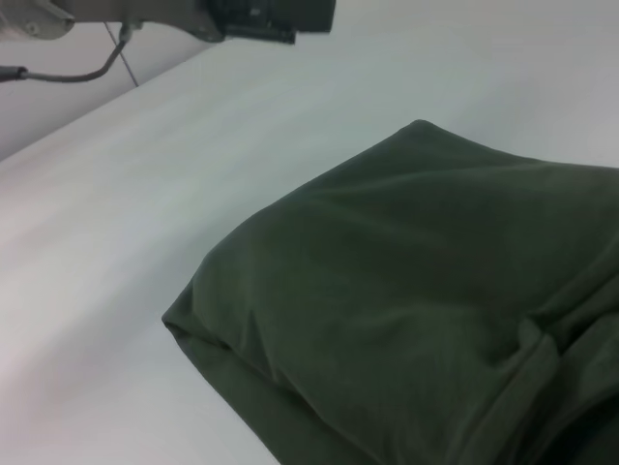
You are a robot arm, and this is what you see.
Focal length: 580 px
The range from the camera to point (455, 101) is 50.0 cm.
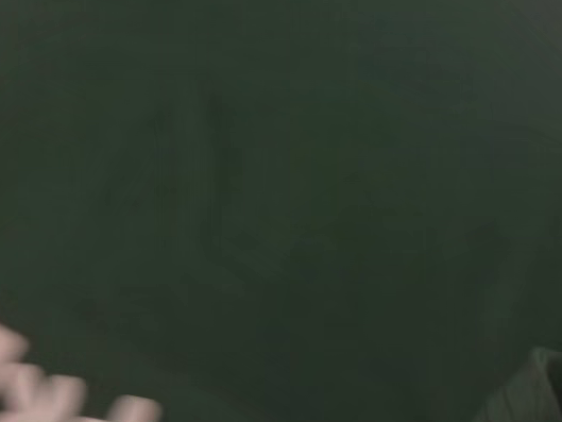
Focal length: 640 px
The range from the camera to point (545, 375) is 28.8 cm.
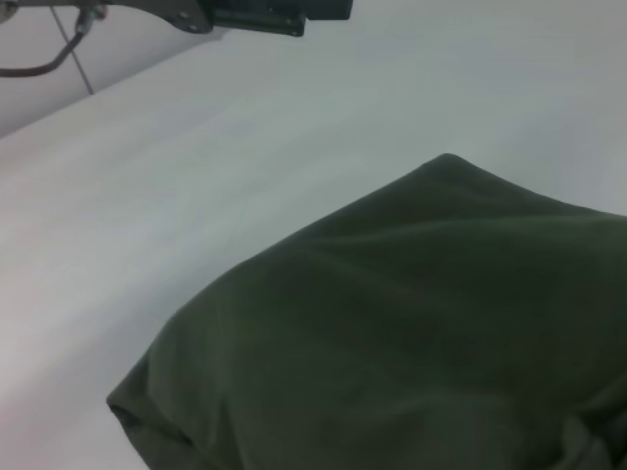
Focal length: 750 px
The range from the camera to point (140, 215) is 56.4 cm.
